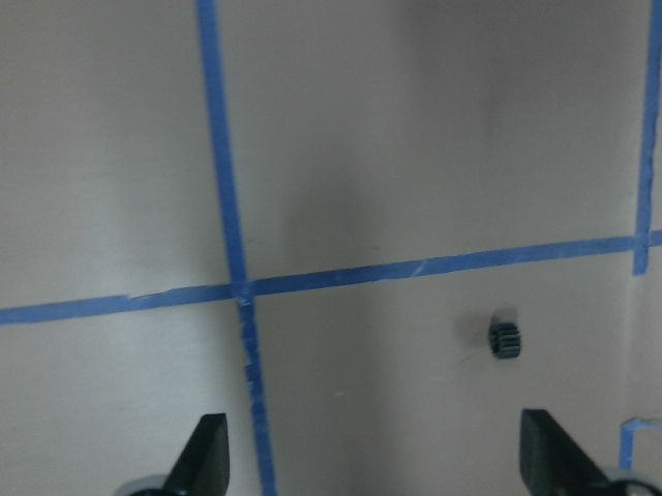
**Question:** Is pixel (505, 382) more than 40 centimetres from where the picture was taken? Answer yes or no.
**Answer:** no

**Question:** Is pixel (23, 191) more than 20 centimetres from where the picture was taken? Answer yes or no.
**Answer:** yes

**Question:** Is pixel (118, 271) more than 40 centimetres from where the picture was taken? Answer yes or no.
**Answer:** no

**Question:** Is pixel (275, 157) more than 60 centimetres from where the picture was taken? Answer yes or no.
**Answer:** no

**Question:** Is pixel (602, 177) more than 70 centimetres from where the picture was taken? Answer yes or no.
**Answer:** no

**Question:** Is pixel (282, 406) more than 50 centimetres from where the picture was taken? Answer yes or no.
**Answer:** no

